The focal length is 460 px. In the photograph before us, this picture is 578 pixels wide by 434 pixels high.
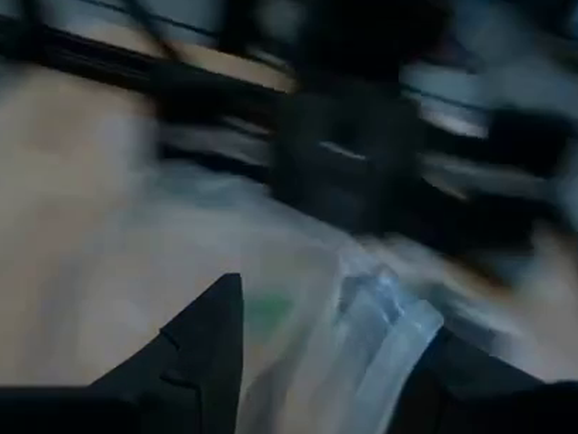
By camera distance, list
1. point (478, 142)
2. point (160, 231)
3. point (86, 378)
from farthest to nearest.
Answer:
point (160, 231)
point (86, 378)
point (478, 142)

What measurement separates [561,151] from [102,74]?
1.765 feet

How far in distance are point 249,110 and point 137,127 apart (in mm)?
355

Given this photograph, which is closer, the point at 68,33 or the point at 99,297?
the point at 99,297

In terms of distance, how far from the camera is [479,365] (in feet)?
0.22

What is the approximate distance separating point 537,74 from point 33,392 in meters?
3.79

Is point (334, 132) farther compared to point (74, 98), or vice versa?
point (74, 98)

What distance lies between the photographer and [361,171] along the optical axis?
0.19 meters

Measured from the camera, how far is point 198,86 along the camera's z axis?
21.2 centimetres

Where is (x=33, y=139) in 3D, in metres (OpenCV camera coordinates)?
(-0.276, -0.084, 0.470)

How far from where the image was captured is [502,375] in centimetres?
6.4

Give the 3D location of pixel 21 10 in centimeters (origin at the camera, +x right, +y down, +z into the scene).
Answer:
(-32.4, -25.1, 52.5)

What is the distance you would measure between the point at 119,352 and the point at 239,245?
152 millimetres

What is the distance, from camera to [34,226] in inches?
15.30

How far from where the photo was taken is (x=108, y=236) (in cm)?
40.4

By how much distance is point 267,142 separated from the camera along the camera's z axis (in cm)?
21.4

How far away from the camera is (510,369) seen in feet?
0.21

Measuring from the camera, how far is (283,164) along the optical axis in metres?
0.20

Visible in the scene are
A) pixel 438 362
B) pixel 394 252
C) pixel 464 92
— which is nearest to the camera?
pixel 438 362

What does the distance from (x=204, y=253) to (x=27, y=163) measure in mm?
208

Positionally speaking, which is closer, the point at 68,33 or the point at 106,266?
the point at 106,266

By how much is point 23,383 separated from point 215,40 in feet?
2.77

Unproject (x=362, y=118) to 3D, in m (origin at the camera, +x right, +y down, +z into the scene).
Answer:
(0.030, -0.041, 0.196)
